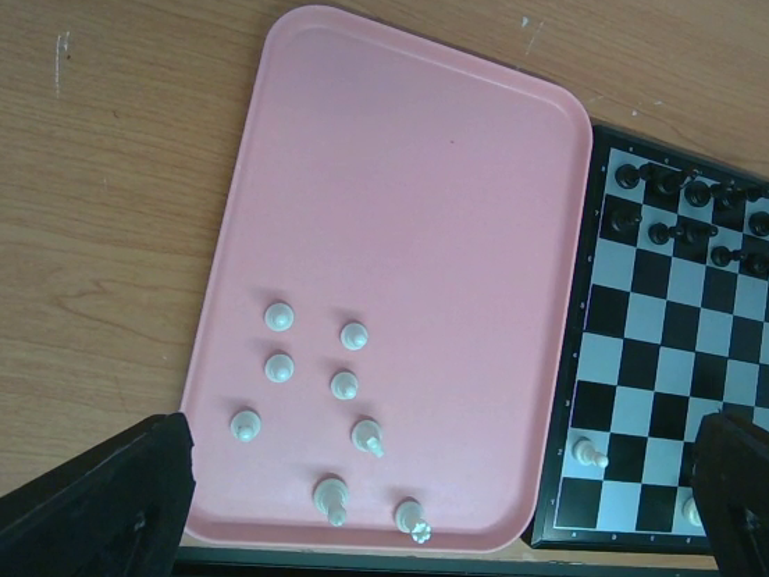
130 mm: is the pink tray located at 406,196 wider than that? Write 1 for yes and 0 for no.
1
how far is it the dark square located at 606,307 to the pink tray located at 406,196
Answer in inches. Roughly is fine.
The distance is about 6 in.
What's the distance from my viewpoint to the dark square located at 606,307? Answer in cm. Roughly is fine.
The camera is 37 cm from the dark square located at 606,307.
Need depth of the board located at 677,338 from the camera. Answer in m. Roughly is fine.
0.39 m.
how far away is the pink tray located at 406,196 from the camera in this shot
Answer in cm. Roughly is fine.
Maybe 34 cm.
